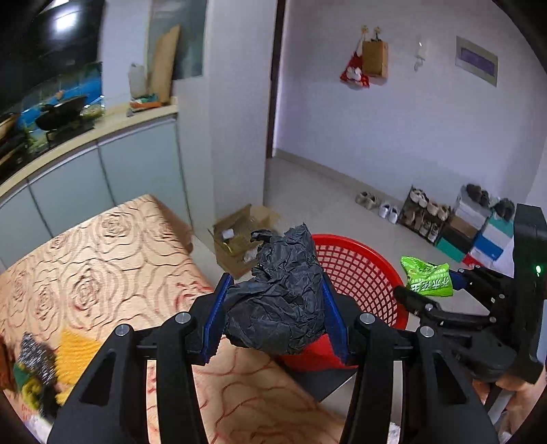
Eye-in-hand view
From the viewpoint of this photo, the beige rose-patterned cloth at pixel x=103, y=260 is 0.24 m away.
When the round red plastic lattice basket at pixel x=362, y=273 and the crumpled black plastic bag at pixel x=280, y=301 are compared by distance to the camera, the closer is the crumpled black plastic bag.
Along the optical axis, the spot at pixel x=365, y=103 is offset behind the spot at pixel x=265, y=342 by 1.35 m.
